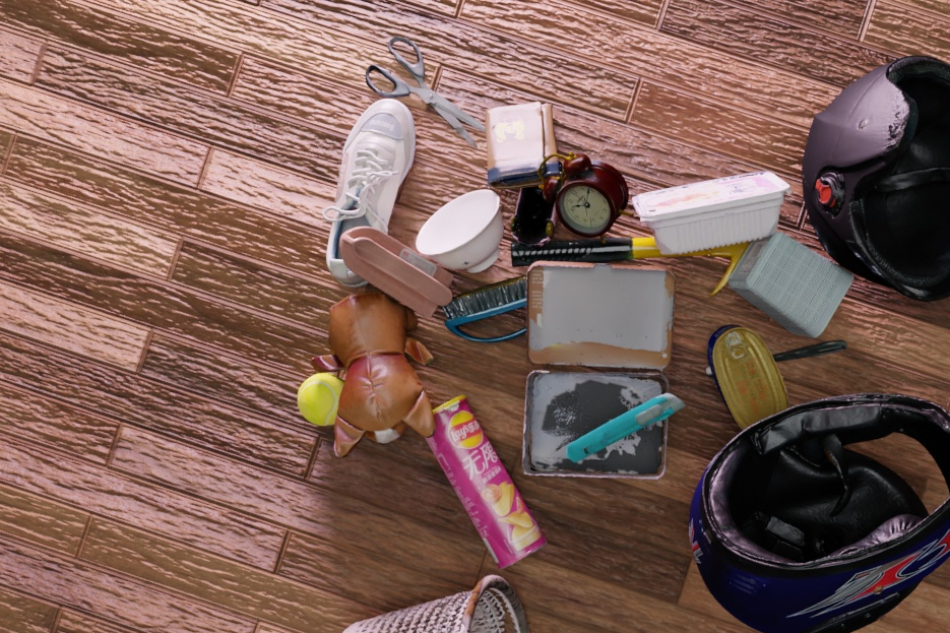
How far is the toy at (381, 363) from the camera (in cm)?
112.2
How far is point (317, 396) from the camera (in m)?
1.127
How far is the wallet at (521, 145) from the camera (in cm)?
115.7
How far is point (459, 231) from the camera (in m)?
1.121
